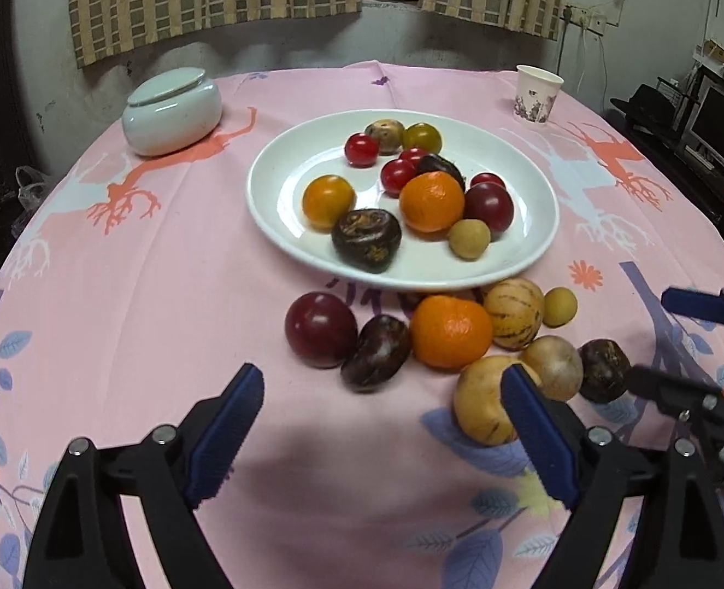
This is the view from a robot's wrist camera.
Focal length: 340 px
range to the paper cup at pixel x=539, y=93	36 cm
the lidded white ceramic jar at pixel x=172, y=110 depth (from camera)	30 cm
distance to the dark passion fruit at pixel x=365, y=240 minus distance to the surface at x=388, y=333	4 cm
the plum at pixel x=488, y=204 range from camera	22 cm
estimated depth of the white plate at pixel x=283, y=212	25 cm
